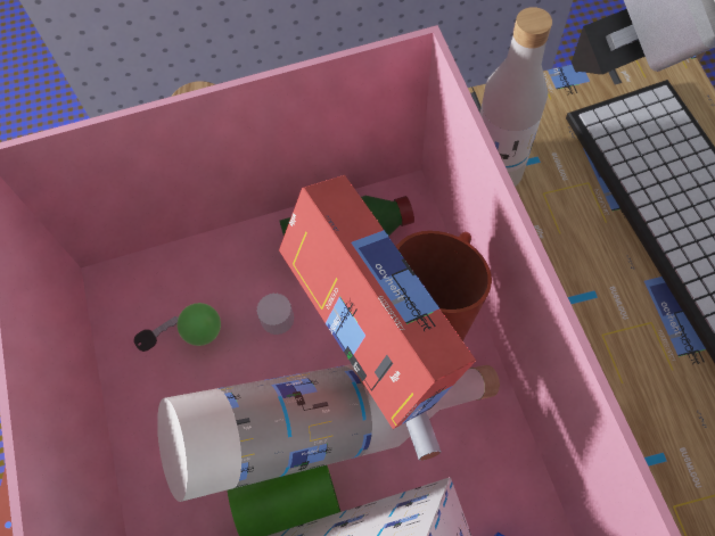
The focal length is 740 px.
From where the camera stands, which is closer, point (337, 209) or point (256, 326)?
point (337, 209)

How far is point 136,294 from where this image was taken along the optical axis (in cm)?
77.6

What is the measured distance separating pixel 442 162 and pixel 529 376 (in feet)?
0.742

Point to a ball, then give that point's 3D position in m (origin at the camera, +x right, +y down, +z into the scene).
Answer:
[198, 324], at (-0.154, 0.055, 0.715)

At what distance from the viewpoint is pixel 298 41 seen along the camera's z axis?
3.728 ft

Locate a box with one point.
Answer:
(372,302)

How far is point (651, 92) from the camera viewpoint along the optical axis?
2.784 feet

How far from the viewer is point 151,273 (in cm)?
78.5

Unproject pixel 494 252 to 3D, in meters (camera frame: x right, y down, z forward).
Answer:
(0.120, -0.014, 0.645)

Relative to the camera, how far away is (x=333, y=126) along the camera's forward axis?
707 mm

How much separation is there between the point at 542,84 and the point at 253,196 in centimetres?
30.9

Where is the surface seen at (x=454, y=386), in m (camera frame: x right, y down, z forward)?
(0.086, 0.105, 0.654)

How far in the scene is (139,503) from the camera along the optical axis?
2.248 ft

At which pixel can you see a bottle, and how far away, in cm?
[282,427], 54.8 cm

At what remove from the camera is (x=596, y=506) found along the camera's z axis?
57.9 centimetres

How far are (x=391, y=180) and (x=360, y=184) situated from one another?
0.117 feet

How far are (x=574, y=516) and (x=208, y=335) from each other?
1.233 feet

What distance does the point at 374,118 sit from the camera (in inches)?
28.20

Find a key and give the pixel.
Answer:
(151,336)

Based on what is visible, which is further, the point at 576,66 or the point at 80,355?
the point at 80,355

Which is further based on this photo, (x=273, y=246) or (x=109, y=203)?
(x=273, y=246)
